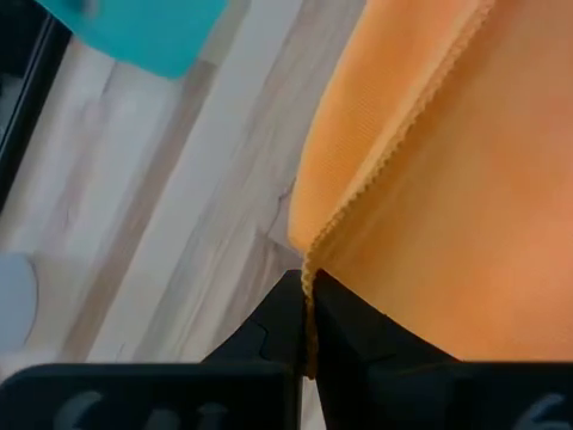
Input: How far away from the viewer does the spot at pixel (10, 364) sit, in millimeters?
Output: 365
Input: How far away from the viewer does the spot at pixel (145, 274) sit, in millimeters?
Output: 292
Input: How far away from the viewer does the spot at pixel (93, 38) sit, in millimeters?
Output: 263
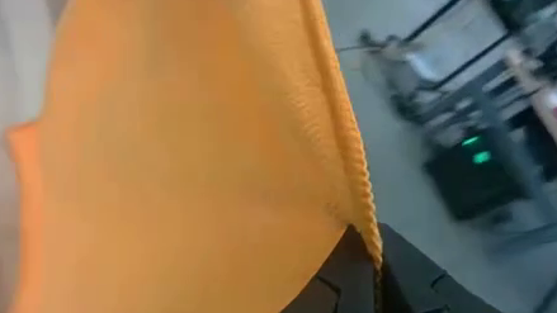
Input: How far away from the viewer does the spot at pixel (419, 55) sit, in millimeters?
Output: 3172
Input: How far away from the viewer does the spot at pixel (376, 131) sit, in millimeters?
Output: 2566
Input: How far away from the viewer does the spot at pixel (374, 134) sit, in millimeters?
Output: 2528
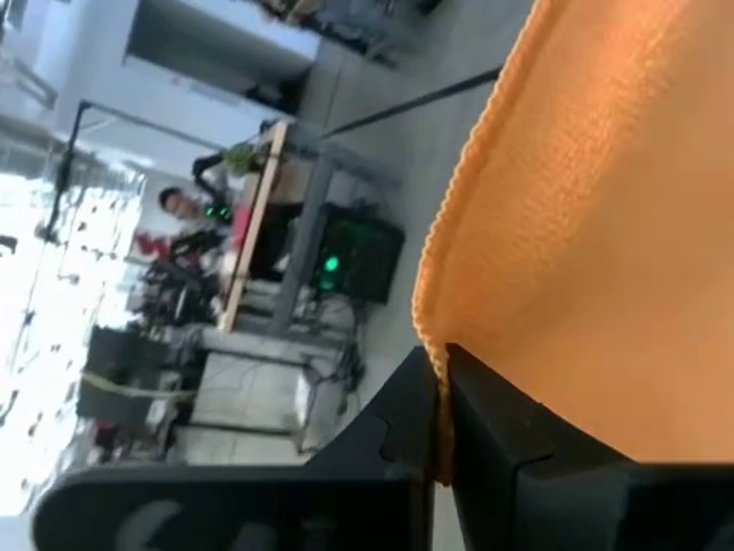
Input: How far away from the viewer does the spot at pixel (225, 207) sit, in millimeters?
Output: 3282
Input: How far away from the viewer does the spot at pixel (103, 331) sit, in millimeters?
Output: 2870
Input: How far away from the viewer does the spot at pixel (205, 179) sit, in millimeters?
Output: 3297
